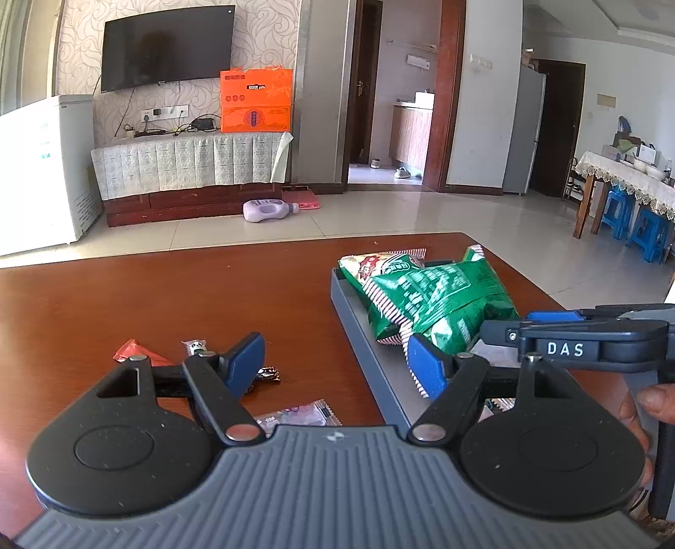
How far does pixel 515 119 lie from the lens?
8.738 feet

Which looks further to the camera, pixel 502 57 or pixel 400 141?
pixel 400 141

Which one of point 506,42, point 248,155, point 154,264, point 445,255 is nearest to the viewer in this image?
point 154,264

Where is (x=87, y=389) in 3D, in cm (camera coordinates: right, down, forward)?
(-24.7, 12.5, 21.5)

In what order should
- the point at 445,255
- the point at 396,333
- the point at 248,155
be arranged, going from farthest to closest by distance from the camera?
the point at 248,155 → the point at 445,255 → the point at 396,333

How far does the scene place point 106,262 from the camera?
0.42 meters

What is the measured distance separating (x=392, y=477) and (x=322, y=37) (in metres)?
2.39

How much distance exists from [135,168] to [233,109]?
68.2 centimetres

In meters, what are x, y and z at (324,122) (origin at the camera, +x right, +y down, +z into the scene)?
(-0.099, -1.010, 2.131)

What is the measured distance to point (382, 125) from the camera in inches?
140.50

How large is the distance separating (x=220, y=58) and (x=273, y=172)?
0.92m

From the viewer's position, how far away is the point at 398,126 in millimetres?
3454

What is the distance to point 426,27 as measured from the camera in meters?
3.05

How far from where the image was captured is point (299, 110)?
2030 millimetres

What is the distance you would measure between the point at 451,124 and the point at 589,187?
1.34 metres

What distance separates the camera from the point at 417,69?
331.4 cm

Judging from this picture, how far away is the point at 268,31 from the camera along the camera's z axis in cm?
171.3

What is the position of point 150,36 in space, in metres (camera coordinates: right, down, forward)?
(-1.230, -1.484, 1.377)

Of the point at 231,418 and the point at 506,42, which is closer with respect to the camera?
the point at 231,418

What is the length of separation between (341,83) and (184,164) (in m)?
1.24

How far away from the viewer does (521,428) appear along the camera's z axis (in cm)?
5.6

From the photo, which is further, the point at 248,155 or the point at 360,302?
the point at 248,155

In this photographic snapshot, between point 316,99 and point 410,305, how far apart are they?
215.4cm
